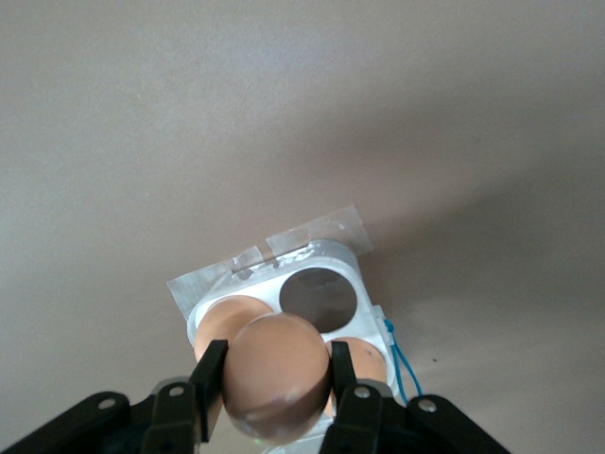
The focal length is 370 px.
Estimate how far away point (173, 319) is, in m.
0.249
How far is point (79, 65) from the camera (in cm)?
20.4
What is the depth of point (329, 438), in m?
0.089
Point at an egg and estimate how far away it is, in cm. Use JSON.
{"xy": [276, 373], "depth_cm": 12.6}
